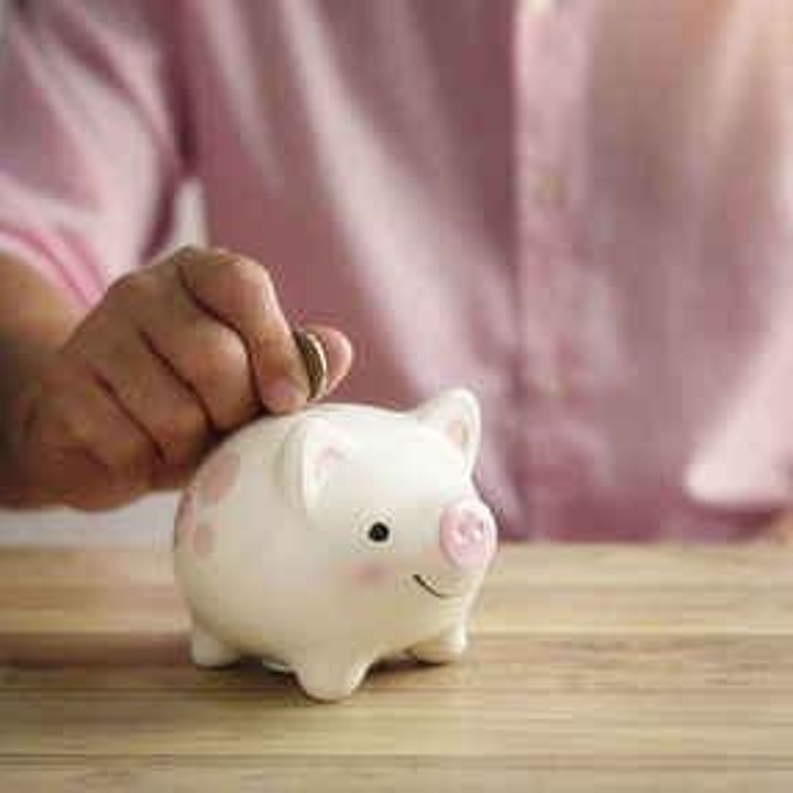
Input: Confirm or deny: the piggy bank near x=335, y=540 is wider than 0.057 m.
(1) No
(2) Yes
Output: 2
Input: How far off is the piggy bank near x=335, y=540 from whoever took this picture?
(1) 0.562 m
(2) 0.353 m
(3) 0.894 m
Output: 3
